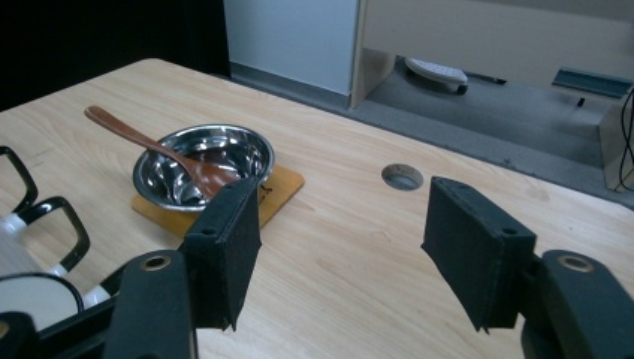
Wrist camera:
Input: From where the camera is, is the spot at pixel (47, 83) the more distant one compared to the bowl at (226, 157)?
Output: yes
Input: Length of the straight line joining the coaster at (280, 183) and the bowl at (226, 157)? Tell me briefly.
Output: My estimate is 6.8 cm.
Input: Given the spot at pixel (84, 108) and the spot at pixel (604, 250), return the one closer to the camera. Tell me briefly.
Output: The spot at pixel (604, 250) is closer.
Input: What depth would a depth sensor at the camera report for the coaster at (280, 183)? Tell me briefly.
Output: Close to 37.0 cm.
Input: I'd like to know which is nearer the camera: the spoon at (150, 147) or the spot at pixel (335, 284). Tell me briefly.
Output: Going with the spot at pixel (335, 284).
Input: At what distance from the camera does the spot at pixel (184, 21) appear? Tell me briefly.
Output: Close to 140.5 cm.
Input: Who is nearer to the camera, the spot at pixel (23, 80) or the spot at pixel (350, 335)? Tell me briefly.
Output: The spot at pixel (350, 335), it seems.
